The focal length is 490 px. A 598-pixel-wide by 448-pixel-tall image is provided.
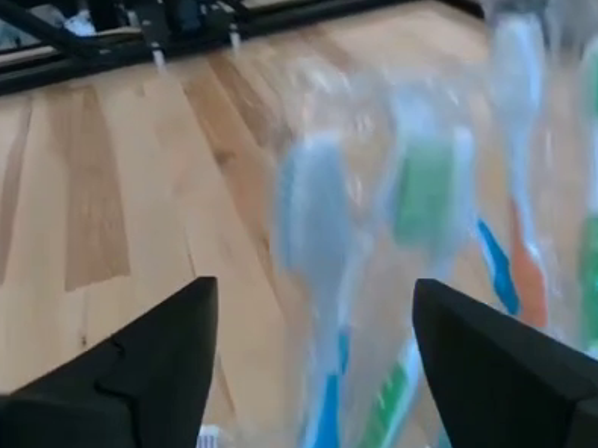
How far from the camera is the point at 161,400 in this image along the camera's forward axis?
2.71 inches

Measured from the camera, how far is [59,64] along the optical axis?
622 millimetres

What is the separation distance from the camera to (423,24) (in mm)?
665

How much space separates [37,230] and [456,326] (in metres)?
0.383

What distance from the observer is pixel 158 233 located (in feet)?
1.217

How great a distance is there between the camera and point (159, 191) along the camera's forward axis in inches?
16.29

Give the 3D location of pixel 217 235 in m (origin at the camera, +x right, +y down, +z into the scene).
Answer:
(-0.061, 0.008, 0.364)

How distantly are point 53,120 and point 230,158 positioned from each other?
0.241 m

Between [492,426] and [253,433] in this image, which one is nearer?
[492,426]

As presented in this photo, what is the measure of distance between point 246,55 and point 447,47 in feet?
0.823

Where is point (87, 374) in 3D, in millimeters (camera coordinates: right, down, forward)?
(-27, 19, 62)

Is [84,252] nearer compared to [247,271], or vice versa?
[247,271]

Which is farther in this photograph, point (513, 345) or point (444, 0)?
point (444, 0)

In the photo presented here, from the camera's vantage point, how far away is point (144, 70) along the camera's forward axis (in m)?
0.624

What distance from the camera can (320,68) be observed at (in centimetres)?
58.0

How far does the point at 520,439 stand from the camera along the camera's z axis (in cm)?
7.1

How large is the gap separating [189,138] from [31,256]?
187 millimetres
